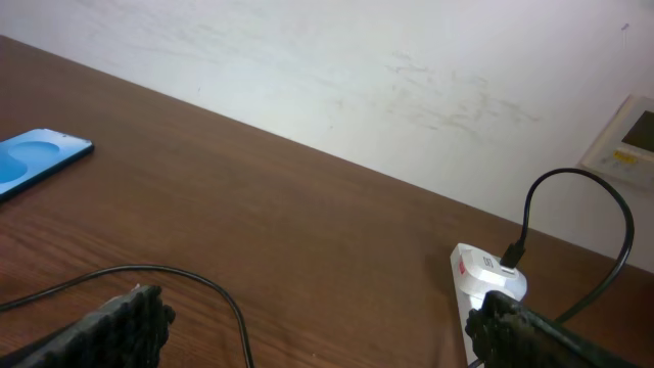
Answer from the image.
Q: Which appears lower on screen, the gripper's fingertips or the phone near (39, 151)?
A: the gripper's fingertips
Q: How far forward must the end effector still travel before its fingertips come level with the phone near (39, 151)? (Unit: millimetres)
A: 287
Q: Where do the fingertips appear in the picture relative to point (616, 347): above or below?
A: above
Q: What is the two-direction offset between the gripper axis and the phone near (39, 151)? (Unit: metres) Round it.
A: 0.33 to the left; 0.05 down
